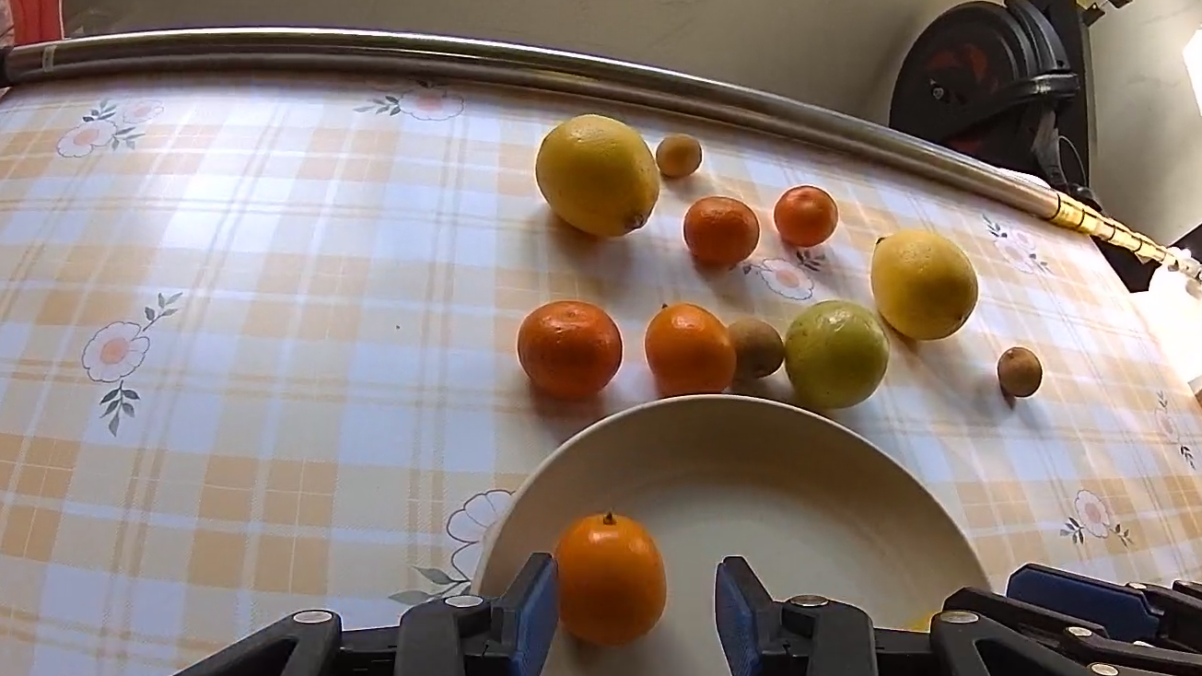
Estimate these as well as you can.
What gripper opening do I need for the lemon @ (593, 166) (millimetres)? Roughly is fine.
58 millimeters.
